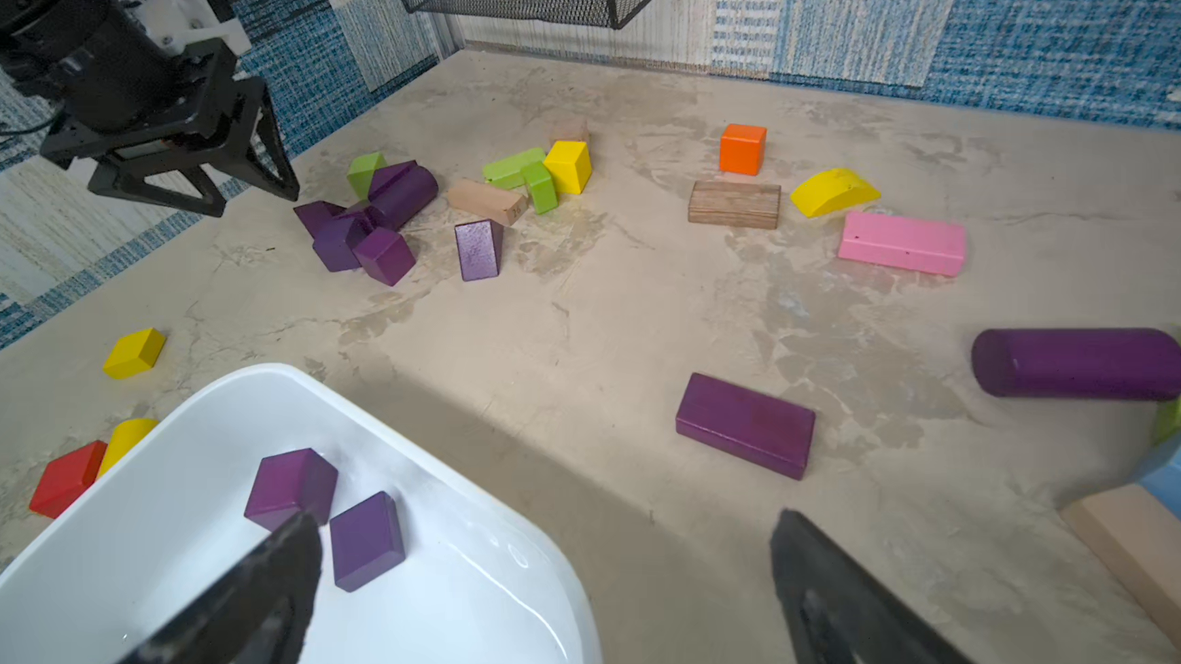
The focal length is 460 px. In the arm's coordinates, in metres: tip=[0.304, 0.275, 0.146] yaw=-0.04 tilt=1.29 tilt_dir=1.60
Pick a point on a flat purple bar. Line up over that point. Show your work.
Flat purple bar: pixel (743, 425)
Spot straight below the gripper: (594, 630)
Offset right in the picture: about 0.072 m
Offset up in the picture: about 0.086 m
Picture right, in the arm's axes = (cos(yaw), sin(yaw)) = (cos(-0.04), sin(-0.04)) = (0.999, -0.040)
Picture up, in the arm's axes = (-sin(yaw), cos(yaw)) = (0.040, 0.999)
Move = offset right * picture right + offset up * picture up = 0.072 * (0.999, -0.040) + 0.086 * (0.040, 0.999) = (0.075, 0.083) m
Goal = tip + move = (0.304, 0.275) + (0.075, 0.083) = (0.379, 0.358) m
Distance to move = sqrt(0.075^2 + 0.083^2) = 0.112 m
Already lined up (within 0.02 m)? 0.112 >= 0.02, so no
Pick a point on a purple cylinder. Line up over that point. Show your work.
Purple cylinder: pixel (1079, 363)
Spot straight below the gripper: (594, 630)
Offset right in the picture: about 0.213 m
Offset up in the picture: about 0.091 m
Picture right, in the arm's axes = (cos(yaw), sin(yaw)) = (cos(-0.04), sin(-0.04)) = (0.999, -0.040)
Picture up, in the arm's axes = (-sin(yaw), cos(yaw)) = (0.040, 0.999)
Move = offset right * picture right + offset up * picture up = 0.213 * (0.999, -0.040) + 0.091 * (0.040, 0.999) = (0.216, 0.082) m
Goal = tip + move = (0.304, 0.275) + (0.216, 0.082) = (0.520, 0.357) m
Distance to move = sqrt(0.216^2 + 0.082^2) = 0.231 m
Already lined up (within 0.02 m)? 0.231 >= 0.02, so no
